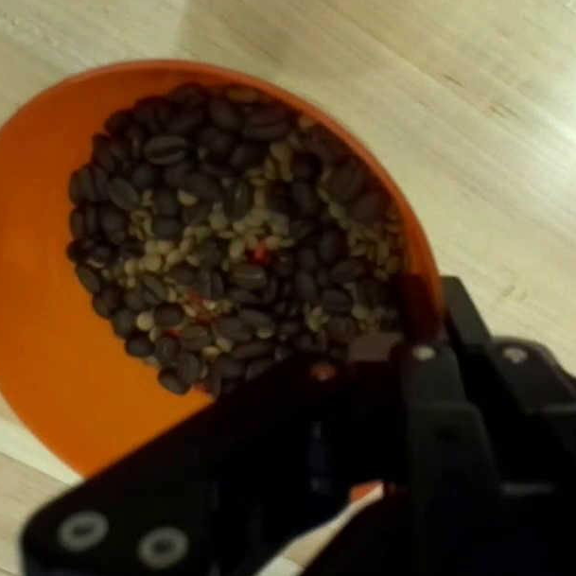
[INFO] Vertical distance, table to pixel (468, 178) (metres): 0.00
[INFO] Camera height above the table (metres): 0.28
